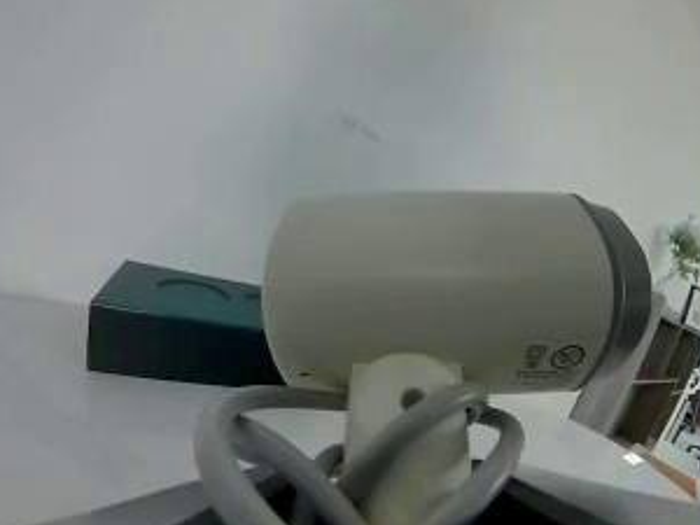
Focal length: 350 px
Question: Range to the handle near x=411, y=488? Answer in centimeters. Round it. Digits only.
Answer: 9

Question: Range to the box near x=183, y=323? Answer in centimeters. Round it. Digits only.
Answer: 30

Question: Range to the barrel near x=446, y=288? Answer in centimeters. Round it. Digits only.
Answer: 10

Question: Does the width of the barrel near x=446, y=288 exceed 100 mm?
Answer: no

